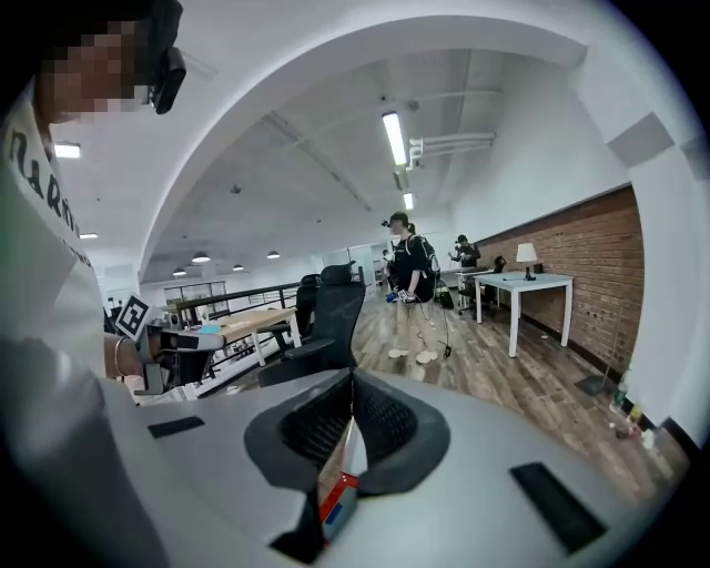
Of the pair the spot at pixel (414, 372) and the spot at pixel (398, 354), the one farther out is the spot at pixel (398, 354).
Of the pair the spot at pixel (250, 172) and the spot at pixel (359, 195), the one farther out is the spot at pixel (359, 195).
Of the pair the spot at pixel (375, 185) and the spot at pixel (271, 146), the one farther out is the spot at pixel (375, 185).
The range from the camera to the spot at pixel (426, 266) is 149 centimeters.
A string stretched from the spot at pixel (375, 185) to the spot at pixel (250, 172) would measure 310 centimeters.
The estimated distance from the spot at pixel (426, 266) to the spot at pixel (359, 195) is 402 centimeters.
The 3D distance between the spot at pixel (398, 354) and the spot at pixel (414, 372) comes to 40 centimeters.
